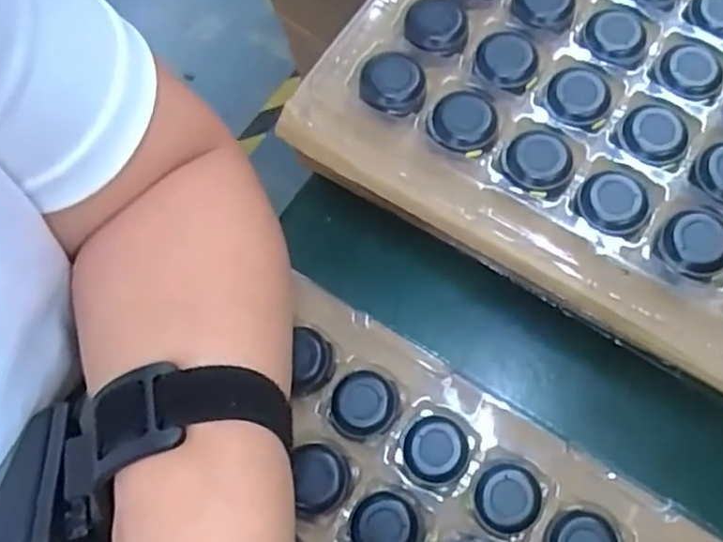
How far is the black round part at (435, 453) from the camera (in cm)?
29.5
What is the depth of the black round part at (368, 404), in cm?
30.3
